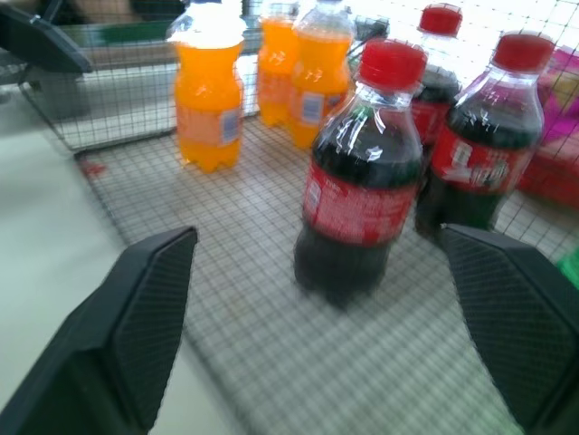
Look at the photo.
the spot at pixel (275, 25)/the spot at pixel (469, 271) farther from lens	the spot at pixel (275, 25)
distance camera to the spot at pixel (464, 420)	18.7 cm
range the spot at pixel (464, 420) to the spot at pixel (372, 119)	16.6 cm
closest between the spot at pixel (86, 107) and the spot at pixel (372, 119)	the spot at pixel (372, 119)
straight-line distance the spot at pixel (209, 420) to the spot at pixel (469, 271)	14.9 cm
the spot at pixel (209, 420) vs the spot at pixel (76, 231) nearer camera	the spot at pixel (209, 420)
